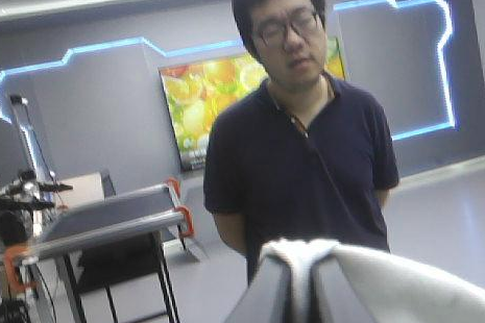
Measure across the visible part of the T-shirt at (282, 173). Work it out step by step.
True size ≈ 44.2 cm
Opposite edges: (204, 191), (392, 150)
Size in pixels = √((392 − 204)² + (191 − 150)²) = 192 px
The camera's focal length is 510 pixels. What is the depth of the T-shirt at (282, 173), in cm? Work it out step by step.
Distance from the camera = focal length × true size / size in pixels = 510 × 44.2 / 192 = 117.4 cm
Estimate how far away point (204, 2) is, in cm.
535.8
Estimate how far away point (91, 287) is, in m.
2.469
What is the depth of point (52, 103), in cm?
501.4
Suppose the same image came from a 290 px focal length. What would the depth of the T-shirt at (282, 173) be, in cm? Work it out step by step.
Distance from the camera = focal length × true size / size in pixels = 290 × 44.2 / 192 = 66.8 cm
